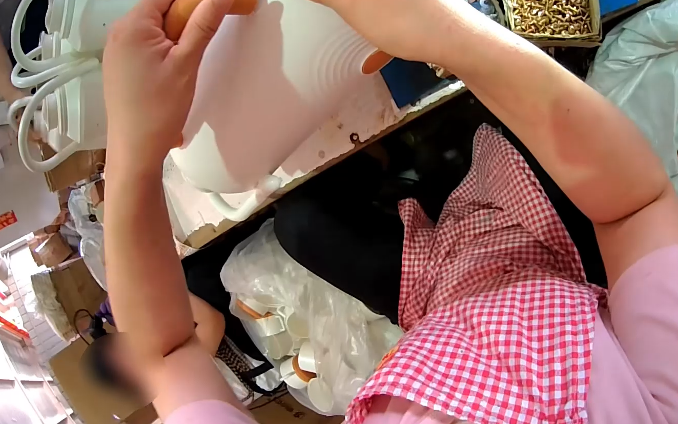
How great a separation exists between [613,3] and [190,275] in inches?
49.36

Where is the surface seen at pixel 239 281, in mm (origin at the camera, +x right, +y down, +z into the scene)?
(-237, 167, 713)

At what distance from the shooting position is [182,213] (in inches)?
33.72

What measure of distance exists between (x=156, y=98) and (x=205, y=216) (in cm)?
65.4

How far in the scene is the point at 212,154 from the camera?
292 millimetres

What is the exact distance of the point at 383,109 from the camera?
0.410 m

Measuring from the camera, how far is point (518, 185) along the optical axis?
0.401 meters

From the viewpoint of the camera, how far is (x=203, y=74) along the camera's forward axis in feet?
0.754

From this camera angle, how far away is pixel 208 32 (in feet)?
0.525

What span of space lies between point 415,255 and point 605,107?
1.274 ft

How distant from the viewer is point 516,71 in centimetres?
14.1

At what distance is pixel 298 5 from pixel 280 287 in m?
0.564

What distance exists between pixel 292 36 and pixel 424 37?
103 millimetres

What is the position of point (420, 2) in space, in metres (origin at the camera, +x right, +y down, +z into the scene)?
(0.039, -0.107, 0.132)

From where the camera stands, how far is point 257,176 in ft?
1.142

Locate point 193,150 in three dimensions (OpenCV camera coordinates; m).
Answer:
(-0.152, -0.060, 0.297)

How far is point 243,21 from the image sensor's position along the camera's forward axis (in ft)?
0.642
